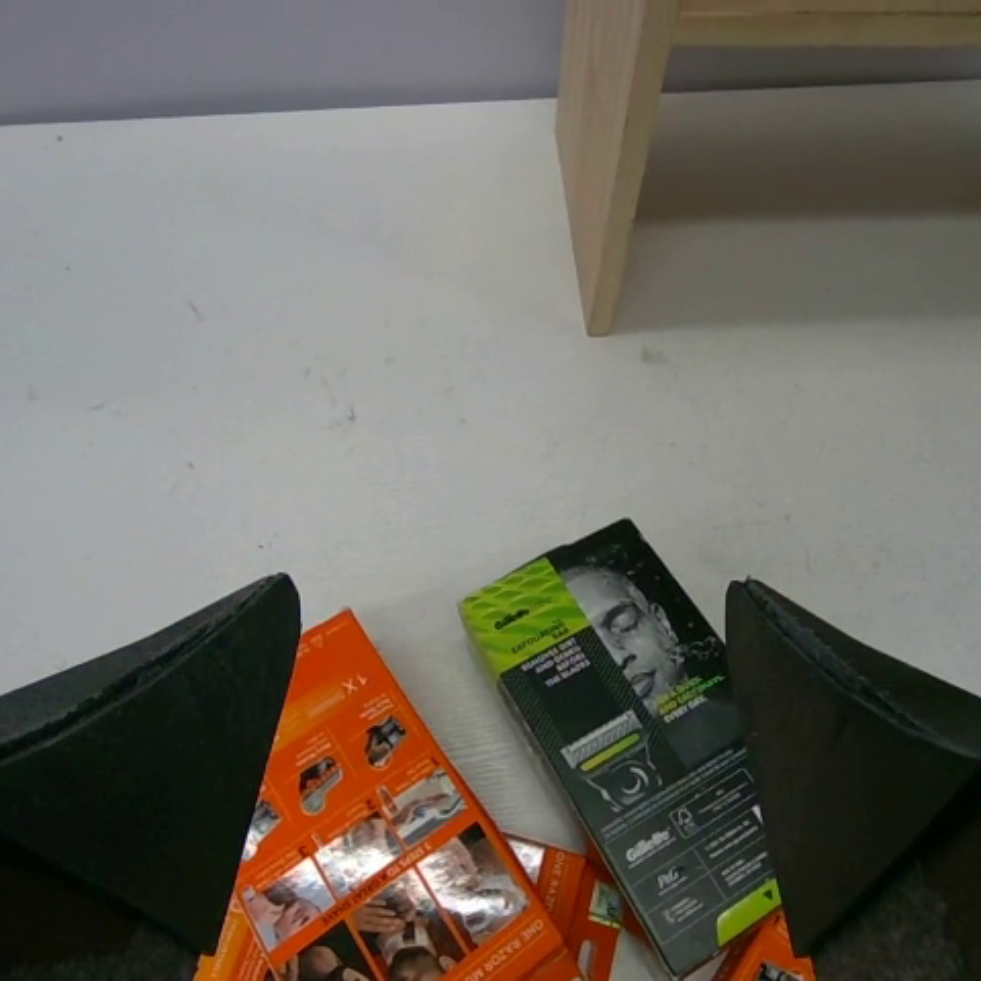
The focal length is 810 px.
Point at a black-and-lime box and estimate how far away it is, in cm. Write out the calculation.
Position in the image: (608, 663)
Opposite edges: (545, 556), (760, 918)
Apparent size = √((760 - 545)² + (918 - 556)²) = 421 px
Real size ≈ 17.7 cm
Distance = focal length × real size / apparent size = 810 × 17.7 / 421 = 34.1 cm
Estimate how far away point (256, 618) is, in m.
0.12
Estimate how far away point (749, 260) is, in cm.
56.2
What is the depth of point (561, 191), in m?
0.58
